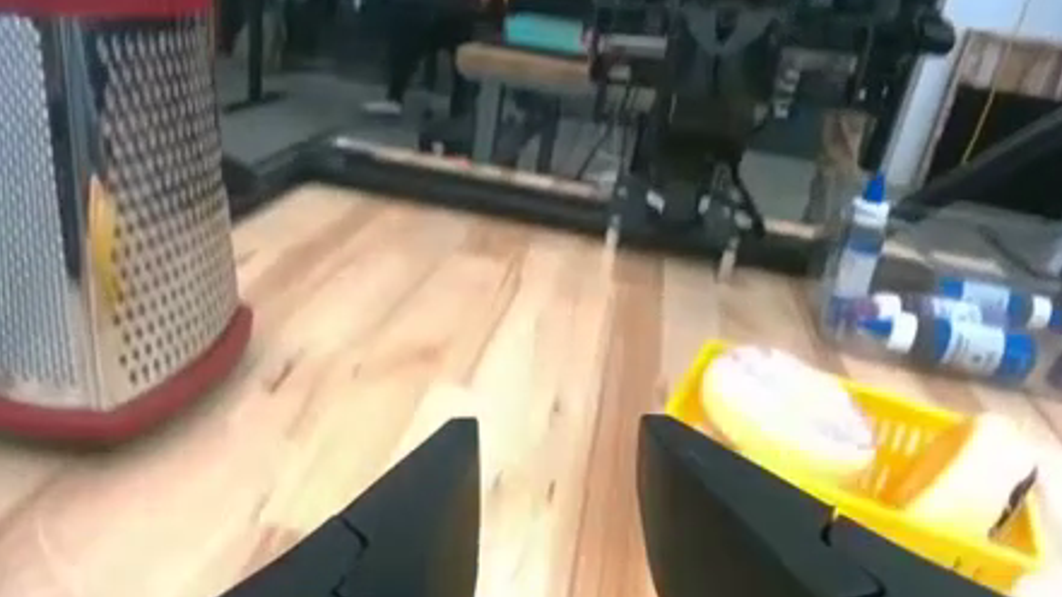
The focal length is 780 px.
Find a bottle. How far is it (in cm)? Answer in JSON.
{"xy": [976, 350], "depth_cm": 55.8}
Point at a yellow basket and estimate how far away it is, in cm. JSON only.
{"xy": [998, 559], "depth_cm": 28.4}
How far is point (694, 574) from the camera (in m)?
0.085
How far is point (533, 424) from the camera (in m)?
0.435
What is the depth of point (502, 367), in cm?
48.9
